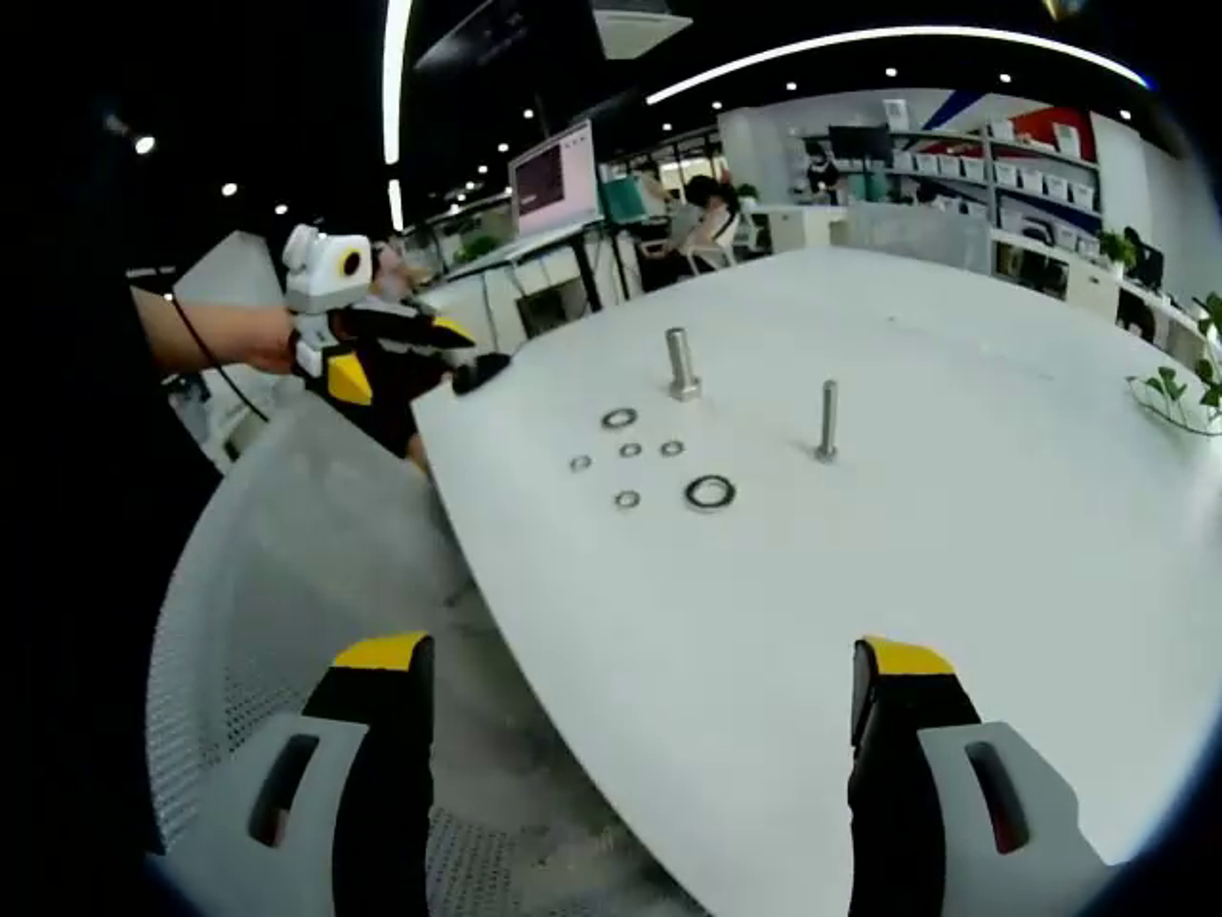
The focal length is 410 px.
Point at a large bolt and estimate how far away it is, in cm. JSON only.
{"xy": [684, 386], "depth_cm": 37.7}
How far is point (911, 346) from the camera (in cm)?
36.5
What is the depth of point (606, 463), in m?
0.317
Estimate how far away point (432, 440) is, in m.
0.436
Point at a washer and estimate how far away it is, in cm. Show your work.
Location: (711, 482)
Opposite edges: (688, 500), (732, 485)
Apparent size = √((732 - 688)² + (500 - 485)²) = 46 px
Real size ≈ 3.1 cm
Distance = focal length · real size / apparent size = 410 · 3.1 / 46 = 27.6 cm
